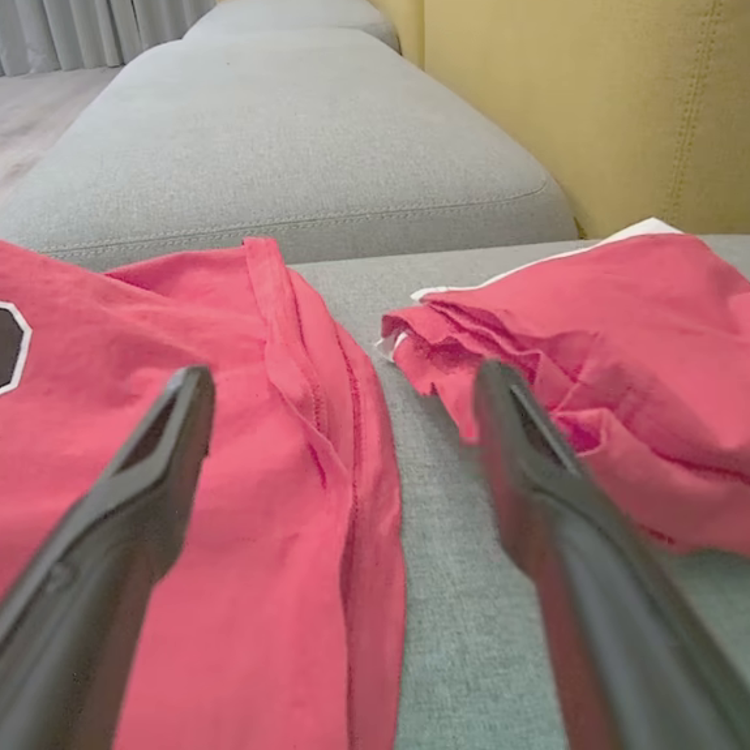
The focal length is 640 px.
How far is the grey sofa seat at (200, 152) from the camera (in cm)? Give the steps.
Real size ≈ 49.3 cm
Edge pixels: (36, 164), (503, 132)
Size in pixels = sqrt((503 - 36)^2 + (164 - 132)^2) = 468 px
Distance = focal length * real size / size in pixels = 640 * 49.3 / 468 = 67.4 cm
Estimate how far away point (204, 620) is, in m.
0.169
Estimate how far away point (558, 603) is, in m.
0.073
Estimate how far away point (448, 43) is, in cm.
119.7
